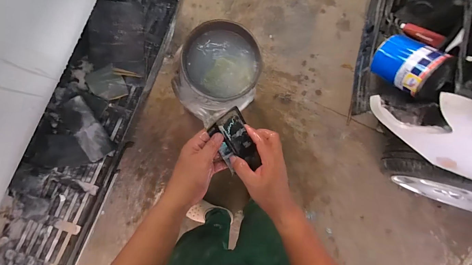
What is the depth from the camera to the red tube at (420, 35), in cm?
92.8
